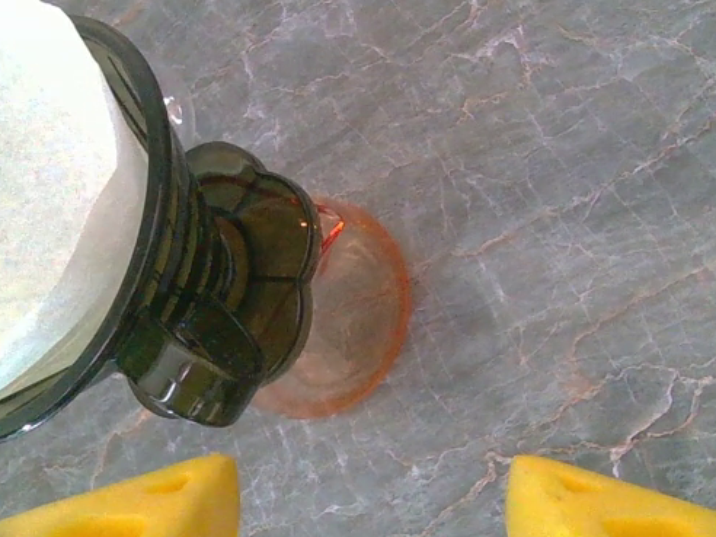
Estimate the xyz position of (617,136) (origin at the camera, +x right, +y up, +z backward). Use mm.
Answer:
(111, 57, -240)

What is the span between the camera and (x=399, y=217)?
0.276 m

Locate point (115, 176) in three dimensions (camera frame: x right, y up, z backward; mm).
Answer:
(-45, 17, -106)

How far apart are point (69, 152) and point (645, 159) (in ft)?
0.706

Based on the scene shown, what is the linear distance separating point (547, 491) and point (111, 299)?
8.8 centimetres

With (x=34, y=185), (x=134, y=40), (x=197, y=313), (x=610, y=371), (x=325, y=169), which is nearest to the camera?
(x=34, y=185)

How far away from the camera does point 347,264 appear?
0.282 m

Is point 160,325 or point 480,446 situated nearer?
point 160,325

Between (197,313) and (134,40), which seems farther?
(134,40)

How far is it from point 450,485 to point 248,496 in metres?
0.103

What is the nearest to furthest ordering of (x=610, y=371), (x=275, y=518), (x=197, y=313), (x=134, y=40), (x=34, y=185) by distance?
(x=34, y=185) → (x=197, y=313) → (x=610, y=371) → (x=275, y=518) → (x=134, y=40)

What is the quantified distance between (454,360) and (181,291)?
0.148m

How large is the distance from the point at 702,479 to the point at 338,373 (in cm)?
15.4

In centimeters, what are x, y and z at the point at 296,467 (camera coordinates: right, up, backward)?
(-2.9, -9.5, -27.1)

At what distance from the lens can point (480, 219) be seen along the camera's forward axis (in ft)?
0.846

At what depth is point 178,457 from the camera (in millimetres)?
301

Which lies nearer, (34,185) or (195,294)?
(34,185)

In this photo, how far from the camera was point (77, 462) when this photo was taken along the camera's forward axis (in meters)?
0.331

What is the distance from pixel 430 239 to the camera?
0.266 meters

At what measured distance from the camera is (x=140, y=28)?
1.282 ft

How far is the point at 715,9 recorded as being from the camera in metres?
0.233

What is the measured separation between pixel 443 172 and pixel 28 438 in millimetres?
297

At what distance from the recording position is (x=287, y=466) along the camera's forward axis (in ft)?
0.895
